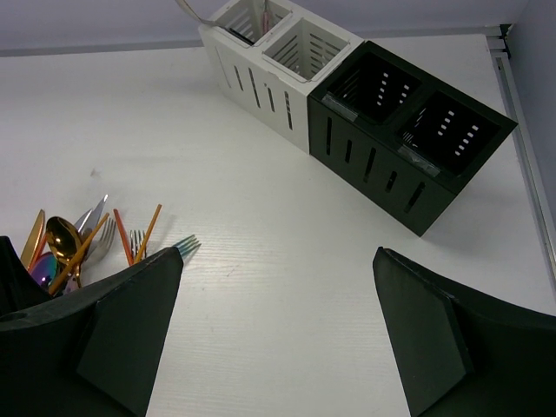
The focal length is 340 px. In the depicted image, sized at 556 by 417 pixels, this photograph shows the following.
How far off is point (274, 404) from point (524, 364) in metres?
0.377

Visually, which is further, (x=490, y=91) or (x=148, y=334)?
(x=490, y=91)

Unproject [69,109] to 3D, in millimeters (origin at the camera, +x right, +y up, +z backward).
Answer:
(-354, 169, -585)

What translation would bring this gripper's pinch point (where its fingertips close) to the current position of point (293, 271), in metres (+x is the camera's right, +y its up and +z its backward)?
(0.023, -0.061, -0.285)

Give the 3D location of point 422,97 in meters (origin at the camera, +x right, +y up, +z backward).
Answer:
(0.157, 0.117, -0.363)

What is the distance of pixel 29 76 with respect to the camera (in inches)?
24.72

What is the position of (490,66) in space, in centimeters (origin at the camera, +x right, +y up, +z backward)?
(33.7, 22.0, -52.9)

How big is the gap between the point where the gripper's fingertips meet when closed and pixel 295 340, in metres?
0.288

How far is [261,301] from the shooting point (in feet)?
1.390

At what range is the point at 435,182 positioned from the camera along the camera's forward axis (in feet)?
1.069

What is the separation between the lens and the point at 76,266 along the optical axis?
0.444m

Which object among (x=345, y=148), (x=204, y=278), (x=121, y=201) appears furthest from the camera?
(x=121, y=201)

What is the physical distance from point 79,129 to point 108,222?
192 mm

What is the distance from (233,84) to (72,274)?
342 mm

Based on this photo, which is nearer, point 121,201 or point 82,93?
point 121,201

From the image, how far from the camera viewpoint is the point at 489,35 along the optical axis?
0.570 meters

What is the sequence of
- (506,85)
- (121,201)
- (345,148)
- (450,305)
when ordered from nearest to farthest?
1. (450,305)
2. (345,148)
3. (121,201)
4. (506,85)

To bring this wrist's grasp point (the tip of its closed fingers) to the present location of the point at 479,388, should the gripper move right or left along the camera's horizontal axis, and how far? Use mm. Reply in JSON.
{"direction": "right", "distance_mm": 42}

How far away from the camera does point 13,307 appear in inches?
13.37

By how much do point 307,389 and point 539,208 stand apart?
380 millimetres

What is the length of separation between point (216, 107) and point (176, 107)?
2.68 inches

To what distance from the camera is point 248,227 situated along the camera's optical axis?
1.524ft

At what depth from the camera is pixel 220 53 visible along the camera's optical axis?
0.452 meters

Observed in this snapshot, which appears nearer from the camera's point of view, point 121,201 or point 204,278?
point 204,278

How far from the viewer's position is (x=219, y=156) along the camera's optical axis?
0.514 m

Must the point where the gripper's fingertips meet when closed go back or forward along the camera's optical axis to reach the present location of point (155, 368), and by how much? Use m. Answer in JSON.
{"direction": "back", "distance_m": 0.029}

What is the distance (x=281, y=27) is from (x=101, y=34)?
0.410m
